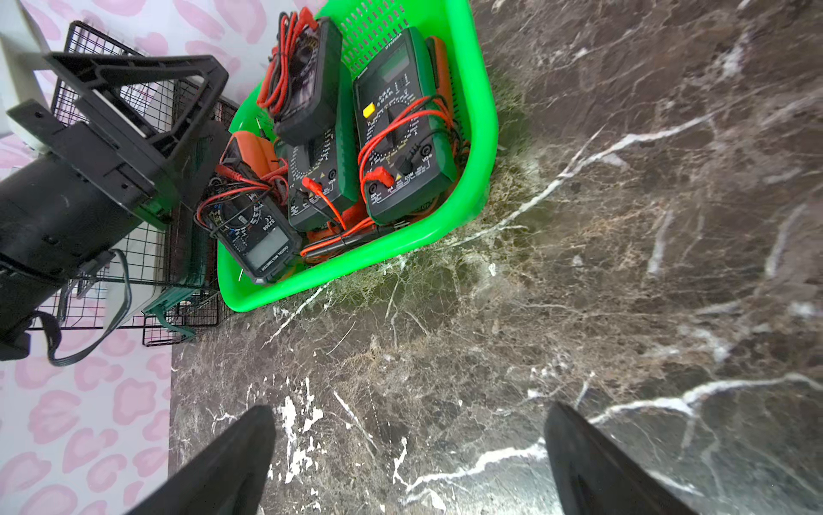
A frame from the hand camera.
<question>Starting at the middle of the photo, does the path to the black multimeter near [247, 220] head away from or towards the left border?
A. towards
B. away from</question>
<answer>A</answer>
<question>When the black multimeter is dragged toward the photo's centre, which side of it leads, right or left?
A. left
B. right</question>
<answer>B</answer>
